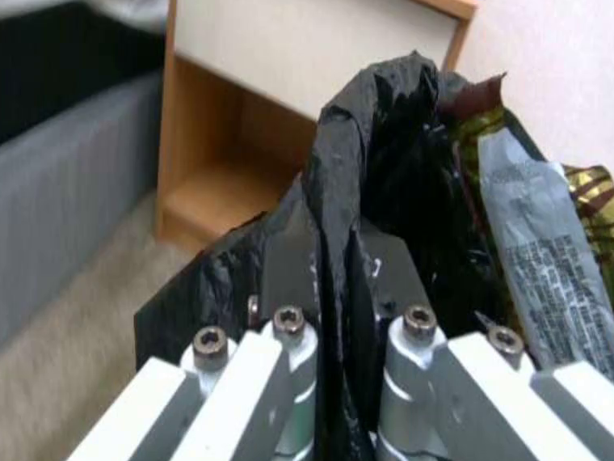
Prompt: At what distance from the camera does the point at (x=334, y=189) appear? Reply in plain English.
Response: Approximately 128 millimetres.

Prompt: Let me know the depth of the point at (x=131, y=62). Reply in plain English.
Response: Looks like 651 millimetres.

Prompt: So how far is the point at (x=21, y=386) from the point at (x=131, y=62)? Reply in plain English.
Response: Estimated: 402 millimetres.

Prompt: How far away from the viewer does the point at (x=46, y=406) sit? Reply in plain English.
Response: 482 millimetres from the camera.

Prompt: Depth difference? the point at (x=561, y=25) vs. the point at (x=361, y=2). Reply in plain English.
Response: Depth difference is 160 millimetres.

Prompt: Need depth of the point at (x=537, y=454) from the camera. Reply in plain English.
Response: About 60 millimetres.

